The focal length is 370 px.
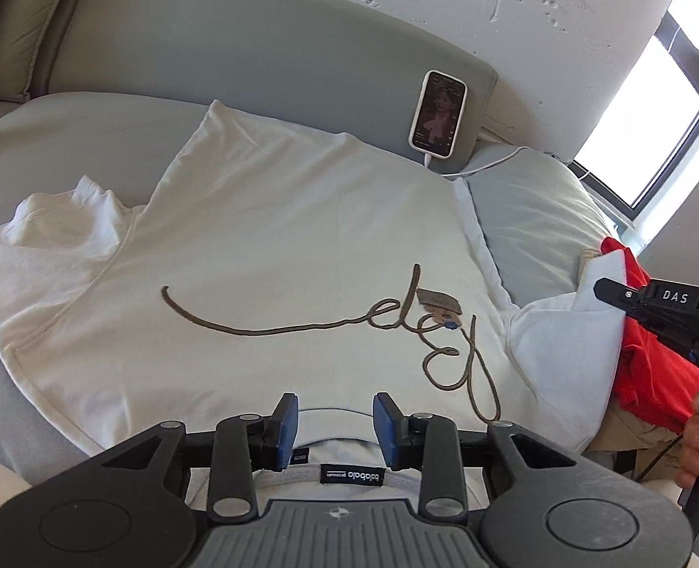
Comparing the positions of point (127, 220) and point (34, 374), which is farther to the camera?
point (127, 220)

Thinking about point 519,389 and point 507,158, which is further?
point 507,158

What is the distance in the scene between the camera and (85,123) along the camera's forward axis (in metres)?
0.373

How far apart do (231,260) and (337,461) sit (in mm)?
171

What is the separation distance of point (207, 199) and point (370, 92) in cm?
39.1

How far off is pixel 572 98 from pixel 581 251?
53.5cm

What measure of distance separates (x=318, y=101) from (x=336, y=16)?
17.5 cm

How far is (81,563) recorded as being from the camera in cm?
3.2

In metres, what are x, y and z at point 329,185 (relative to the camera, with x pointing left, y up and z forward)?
(0.025, 0.124, 0.440)

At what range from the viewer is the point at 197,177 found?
0.356 m

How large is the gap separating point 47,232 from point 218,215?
0.541 feet

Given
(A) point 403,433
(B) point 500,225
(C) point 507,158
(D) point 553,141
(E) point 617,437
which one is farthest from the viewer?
(D) point 553,141

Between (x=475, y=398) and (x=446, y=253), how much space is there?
0.694 ft

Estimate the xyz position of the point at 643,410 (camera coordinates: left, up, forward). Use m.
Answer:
(-0.277, -0.110, 0.239)

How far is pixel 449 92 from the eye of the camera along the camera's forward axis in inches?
22.85

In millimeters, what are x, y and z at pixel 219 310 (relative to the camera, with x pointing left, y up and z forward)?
(86, -17, 227)

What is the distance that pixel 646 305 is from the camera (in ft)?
0.639

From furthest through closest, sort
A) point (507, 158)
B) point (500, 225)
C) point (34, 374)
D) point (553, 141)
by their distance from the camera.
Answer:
1. point (553, 141)
2. point (507, 158)
3. point (500, 225)
4. point (34, 374)

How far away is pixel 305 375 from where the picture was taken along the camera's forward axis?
8.55 inches

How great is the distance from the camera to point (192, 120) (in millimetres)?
459

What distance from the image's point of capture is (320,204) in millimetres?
400

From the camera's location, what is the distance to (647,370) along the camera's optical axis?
24.1 cm

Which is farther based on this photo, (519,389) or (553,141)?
(553,141)
